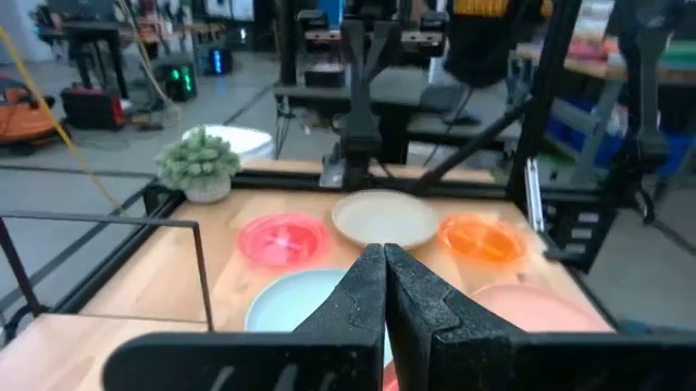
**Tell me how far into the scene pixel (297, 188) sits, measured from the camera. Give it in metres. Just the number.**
0.783

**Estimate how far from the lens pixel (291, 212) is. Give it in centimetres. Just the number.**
70.3

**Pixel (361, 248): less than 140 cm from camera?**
yep

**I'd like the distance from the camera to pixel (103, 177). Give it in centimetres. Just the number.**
260.3

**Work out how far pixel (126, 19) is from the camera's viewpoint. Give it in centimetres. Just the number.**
335.5

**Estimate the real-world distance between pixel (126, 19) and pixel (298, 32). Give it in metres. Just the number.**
3.894

